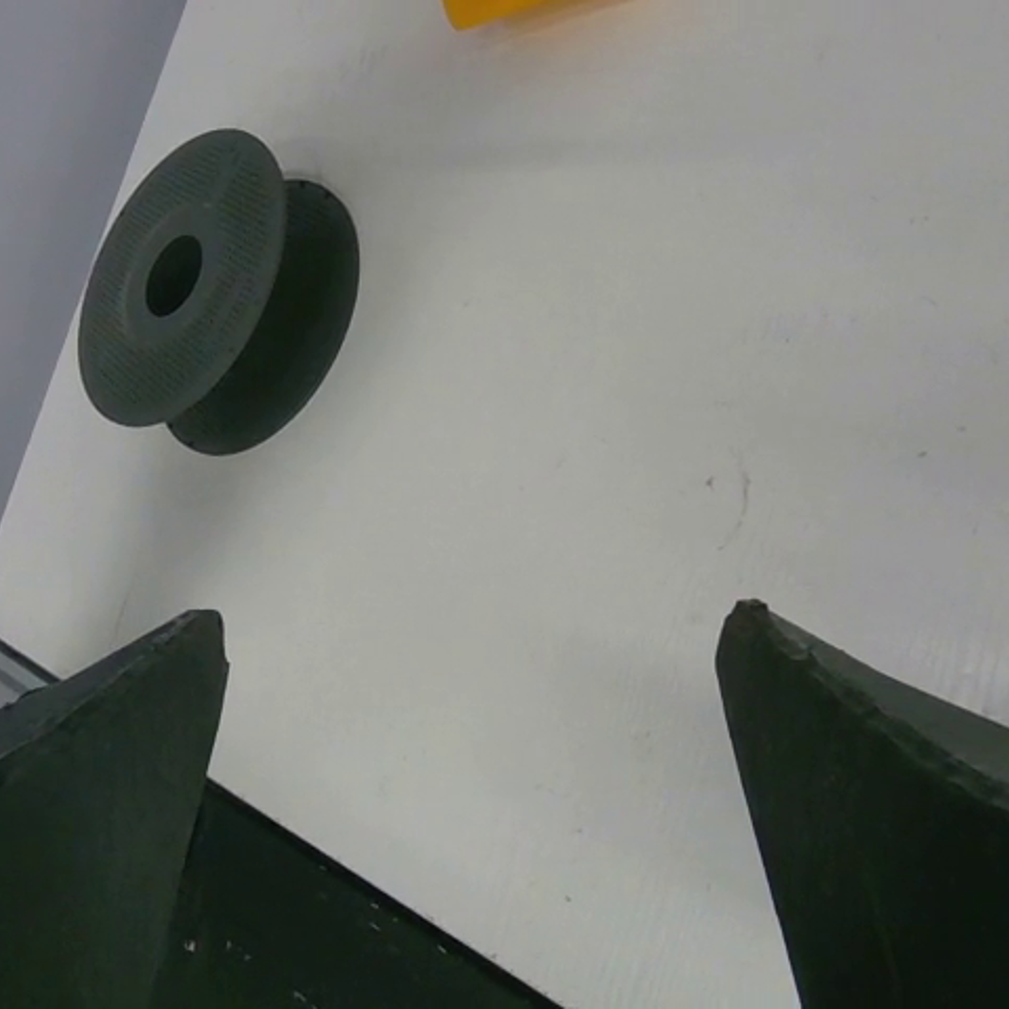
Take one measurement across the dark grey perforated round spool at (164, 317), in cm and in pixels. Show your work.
True span ≈ 19.5 cm
Edge pixels: (119, 421), (246, 135)
Span in pixels = sqrt((246 - 119)^2 + (421 - 135)^2) = 313 px
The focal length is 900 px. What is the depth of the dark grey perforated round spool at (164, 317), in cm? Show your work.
Distance = focal length * true span / span in pixels = 900 * 19.5 / 313 = 56.1 cm
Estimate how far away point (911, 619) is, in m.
0.34
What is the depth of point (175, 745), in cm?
12.1
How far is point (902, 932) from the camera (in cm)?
8.4
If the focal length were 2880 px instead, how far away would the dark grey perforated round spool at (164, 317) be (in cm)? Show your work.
Distance = focal length * true span / span in pixels = 2880 * 19.5 / 313 = 179.4 cm
